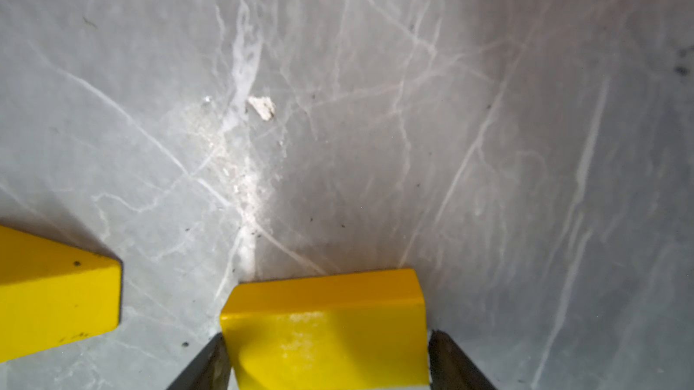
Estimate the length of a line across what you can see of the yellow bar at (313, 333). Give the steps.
Real size ≈ 5.9 cm
Opposite edges: (225, 340), (425, 326)
Apparent size = √((425 − 225)² + (340 − 326)²) = 200 px
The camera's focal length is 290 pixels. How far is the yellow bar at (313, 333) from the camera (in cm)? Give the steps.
Depth = focal length × real size / apparent size = 290 × 5.9 / 200 = 8.6 cm
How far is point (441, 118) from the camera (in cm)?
8.1
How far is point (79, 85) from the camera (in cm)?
8.6
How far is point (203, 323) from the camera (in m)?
0.11
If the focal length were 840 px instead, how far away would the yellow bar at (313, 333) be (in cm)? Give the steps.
Depth = focal length × real size / apparent size = 840 × 5.9 / 200 = 24.8 cm
